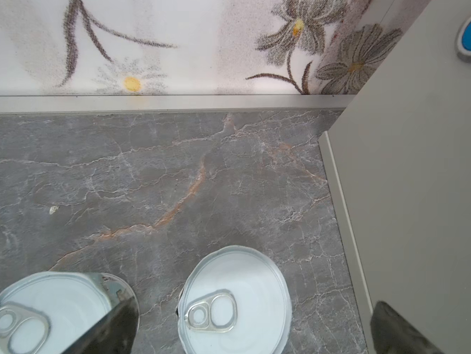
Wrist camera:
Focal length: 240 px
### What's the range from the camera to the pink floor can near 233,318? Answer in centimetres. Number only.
15.2

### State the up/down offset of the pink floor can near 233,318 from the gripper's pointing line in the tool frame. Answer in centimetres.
down: 5.8

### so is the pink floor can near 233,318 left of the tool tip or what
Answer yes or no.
Yes.

